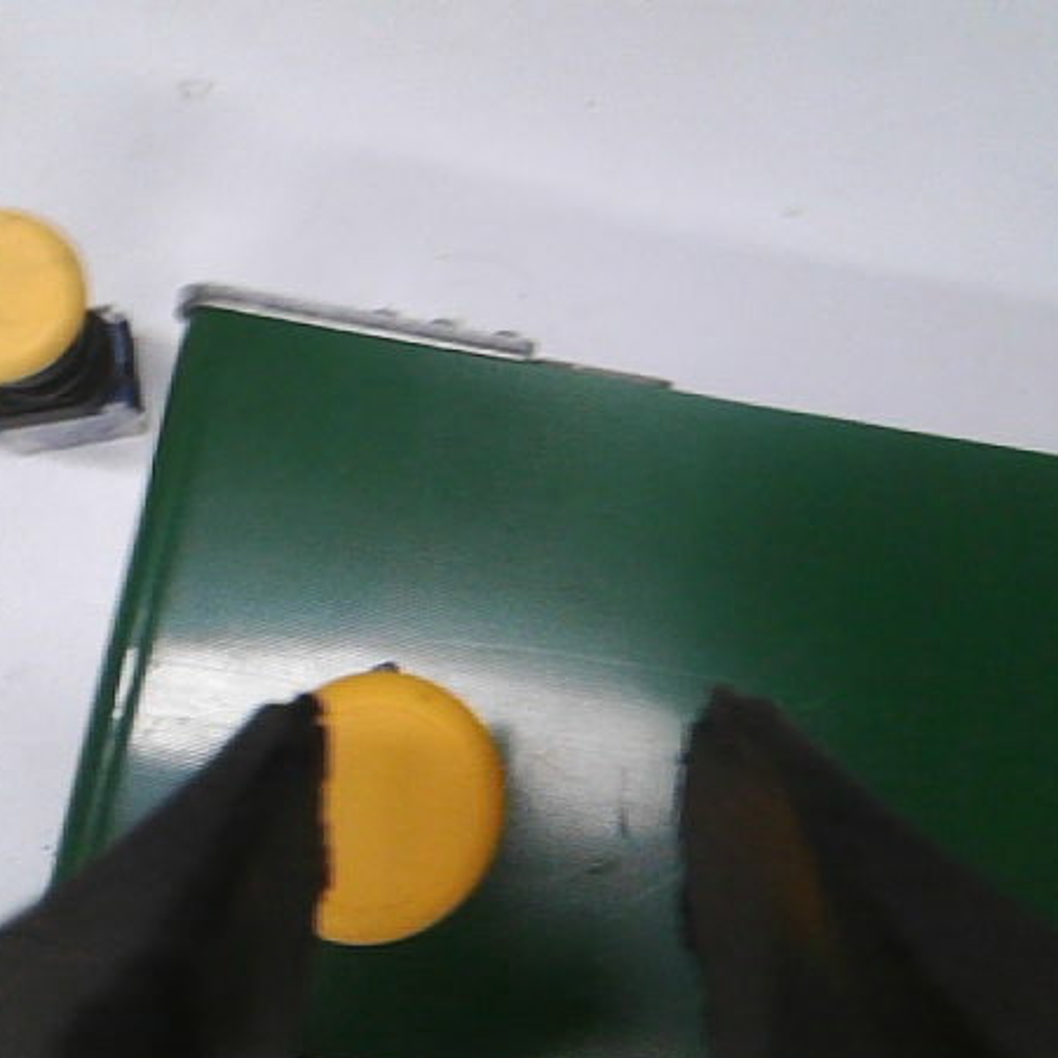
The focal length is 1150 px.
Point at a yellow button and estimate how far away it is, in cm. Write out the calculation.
Pixel: (411, 808)
Opposite edges: (410, 676), (410, 934)
Apparent size = 934 - 676 = 258 px
True size ≈ 4.3 cm
Distance = focal length · true size / apparent size = 1150 · 4.3 / 258 = 19.2 cm
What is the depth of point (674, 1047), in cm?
23.3
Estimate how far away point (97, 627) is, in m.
0.308
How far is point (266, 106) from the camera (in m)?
0.342
